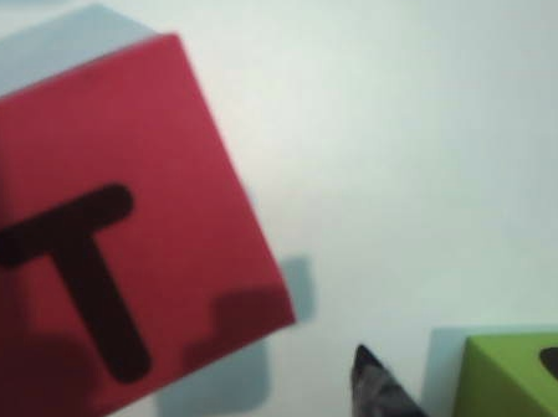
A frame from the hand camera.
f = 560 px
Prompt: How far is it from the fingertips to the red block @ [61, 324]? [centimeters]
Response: 2.3

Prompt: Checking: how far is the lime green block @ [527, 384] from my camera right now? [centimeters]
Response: 13.7

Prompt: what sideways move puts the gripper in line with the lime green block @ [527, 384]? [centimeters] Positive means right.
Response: +8.0

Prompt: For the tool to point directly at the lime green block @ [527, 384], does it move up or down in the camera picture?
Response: down

